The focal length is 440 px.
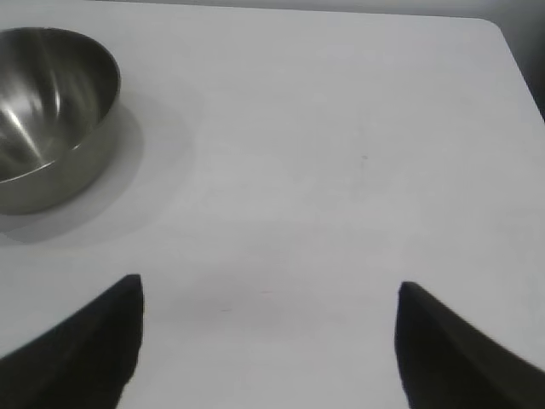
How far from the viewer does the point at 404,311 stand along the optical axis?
10.6cm

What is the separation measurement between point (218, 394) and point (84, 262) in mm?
158

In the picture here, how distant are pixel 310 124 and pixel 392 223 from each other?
14.6 cm

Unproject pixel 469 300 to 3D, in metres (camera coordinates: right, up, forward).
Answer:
(0.153, -0.083, 0.347)

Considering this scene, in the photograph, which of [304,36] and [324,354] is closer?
[324,354]

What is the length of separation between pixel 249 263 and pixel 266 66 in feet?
0.898

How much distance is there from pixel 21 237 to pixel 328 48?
1.326ft

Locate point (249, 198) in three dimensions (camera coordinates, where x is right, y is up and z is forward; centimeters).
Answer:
(-2.5, -0.4, 40.9)

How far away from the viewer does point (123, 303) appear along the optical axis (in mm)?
101

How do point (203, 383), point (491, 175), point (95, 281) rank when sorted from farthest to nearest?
point (491, 175)
point (95, 281)
point (203, 383)

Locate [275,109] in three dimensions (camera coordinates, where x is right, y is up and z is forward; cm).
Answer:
(0.0, 9.6, 48.7)

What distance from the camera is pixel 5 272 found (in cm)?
36.2

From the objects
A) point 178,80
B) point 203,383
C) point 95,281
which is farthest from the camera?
point 178,80

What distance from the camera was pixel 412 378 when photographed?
101 millimetres

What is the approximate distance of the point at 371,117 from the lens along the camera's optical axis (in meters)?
0.479

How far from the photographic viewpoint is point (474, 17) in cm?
62.3

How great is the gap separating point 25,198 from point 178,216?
0.122 m

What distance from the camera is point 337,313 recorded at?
1.116 ft

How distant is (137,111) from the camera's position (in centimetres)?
48.4

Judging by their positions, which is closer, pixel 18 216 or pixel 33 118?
pixel 18 216

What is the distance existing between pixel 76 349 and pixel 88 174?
1.108 ft

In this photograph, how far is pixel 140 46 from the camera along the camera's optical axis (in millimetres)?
559

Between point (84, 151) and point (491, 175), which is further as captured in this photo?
point (491, 175)
